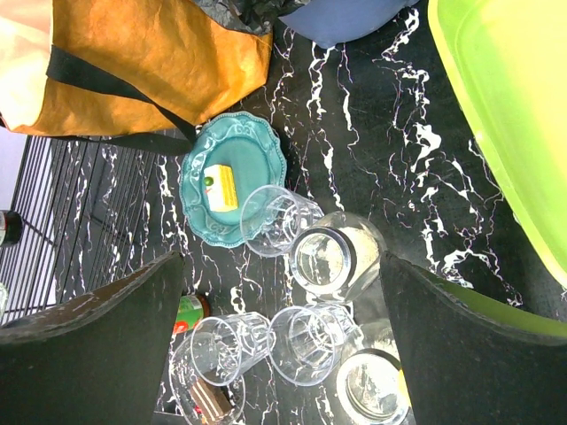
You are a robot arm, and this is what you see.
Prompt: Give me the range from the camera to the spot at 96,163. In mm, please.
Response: Around 746 millimetres.

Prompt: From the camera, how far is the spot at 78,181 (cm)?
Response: That's 78 centimetres.

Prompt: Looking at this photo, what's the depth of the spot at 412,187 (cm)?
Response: 41 centimetres or so.

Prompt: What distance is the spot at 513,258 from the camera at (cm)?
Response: 35 centimetres from the camera.

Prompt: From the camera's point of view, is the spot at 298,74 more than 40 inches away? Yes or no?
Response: no

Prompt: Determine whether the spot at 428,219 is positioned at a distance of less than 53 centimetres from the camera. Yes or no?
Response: yes

